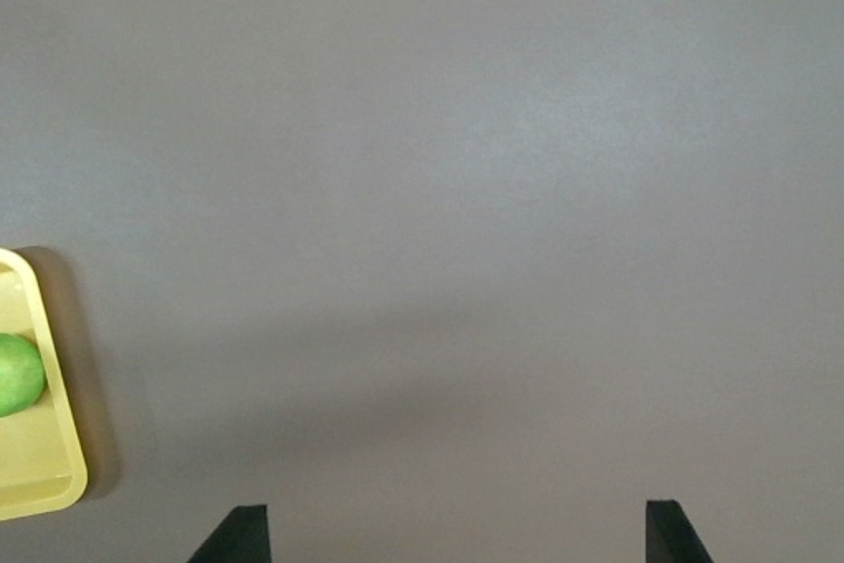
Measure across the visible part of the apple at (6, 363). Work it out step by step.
Physical size ≈ 7.5 cm
Opposite edges: (6, 334), (6, 415)
Size in pixels = 415 - 334 = 81 px
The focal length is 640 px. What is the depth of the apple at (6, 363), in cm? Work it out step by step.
Distance = focal length * physical size / size in pixels = 640 * 7.5 / 81 = 59.3 cm
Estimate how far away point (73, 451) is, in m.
0.62
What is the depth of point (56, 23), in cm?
59.9
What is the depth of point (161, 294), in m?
0.64
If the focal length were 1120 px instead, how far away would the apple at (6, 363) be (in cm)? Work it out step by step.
Distance = focal length * physical size / size in pixels = 1120 * 7.5 / 81 = 103.7 cm
